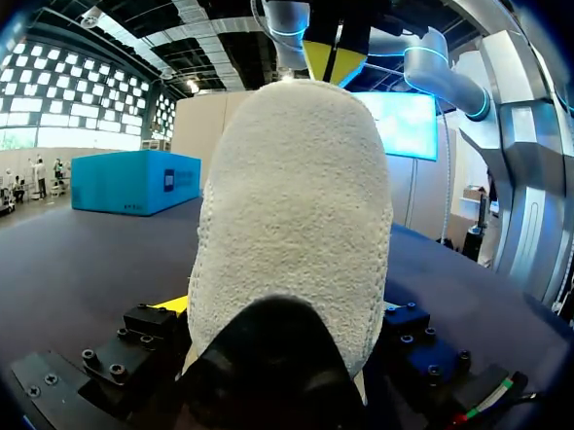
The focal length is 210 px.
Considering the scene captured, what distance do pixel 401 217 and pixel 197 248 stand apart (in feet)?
8.207

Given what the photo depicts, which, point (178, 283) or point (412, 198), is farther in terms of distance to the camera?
point (412, 198)

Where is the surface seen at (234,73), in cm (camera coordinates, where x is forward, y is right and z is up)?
(453.6, -137.7, 388.7)

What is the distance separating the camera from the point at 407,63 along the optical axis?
0.335m

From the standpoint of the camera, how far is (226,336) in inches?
1.80

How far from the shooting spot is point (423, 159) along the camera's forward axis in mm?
1511

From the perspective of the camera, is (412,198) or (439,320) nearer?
(439,320)

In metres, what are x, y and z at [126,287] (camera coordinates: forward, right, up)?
(0.130, -0.138, -0.063)

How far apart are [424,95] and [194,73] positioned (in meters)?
5.989

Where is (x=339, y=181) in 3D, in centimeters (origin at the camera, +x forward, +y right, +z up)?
(5.7, 1.5, 1.0)

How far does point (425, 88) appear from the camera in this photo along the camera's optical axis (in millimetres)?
343

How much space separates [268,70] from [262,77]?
1.279 feet

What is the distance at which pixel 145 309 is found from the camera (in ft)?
0.206

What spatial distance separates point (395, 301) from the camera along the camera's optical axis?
0.163m

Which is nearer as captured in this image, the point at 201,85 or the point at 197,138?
the point at 197,138

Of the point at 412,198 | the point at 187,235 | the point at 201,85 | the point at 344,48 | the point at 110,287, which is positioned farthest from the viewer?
the point at 201,85

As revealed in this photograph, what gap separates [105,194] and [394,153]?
199.8cm

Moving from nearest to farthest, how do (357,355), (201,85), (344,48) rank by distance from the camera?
1. (357,355)
2. (344,48)
3. (201,85)

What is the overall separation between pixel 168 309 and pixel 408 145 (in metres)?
2.008

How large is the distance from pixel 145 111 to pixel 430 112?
6.856 metres

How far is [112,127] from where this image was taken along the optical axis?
12.006ft

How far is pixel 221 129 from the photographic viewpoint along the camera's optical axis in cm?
227.6

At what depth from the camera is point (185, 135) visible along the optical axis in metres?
2.331
